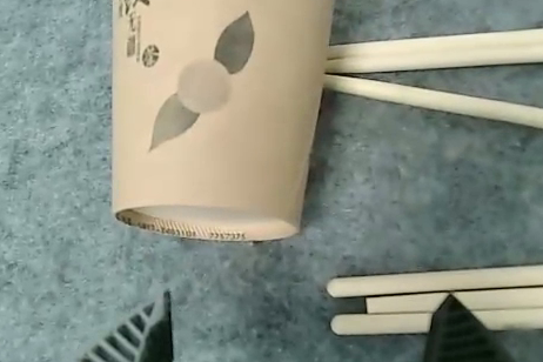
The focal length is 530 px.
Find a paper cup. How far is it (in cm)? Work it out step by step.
Pixel: (222, 17)
Opposite edges: (113, 88), (321, 88)
Size in pixels = 321 − 113 = 208 px
Real size ≈ 5.2 cm
Depth = focal length × real size / size in pixels = 530 × 5.2 / 208 = 13.2 cm
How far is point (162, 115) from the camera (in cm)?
12.1
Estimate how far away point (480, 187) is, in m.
0.146
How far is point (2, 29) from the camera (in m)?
0.196
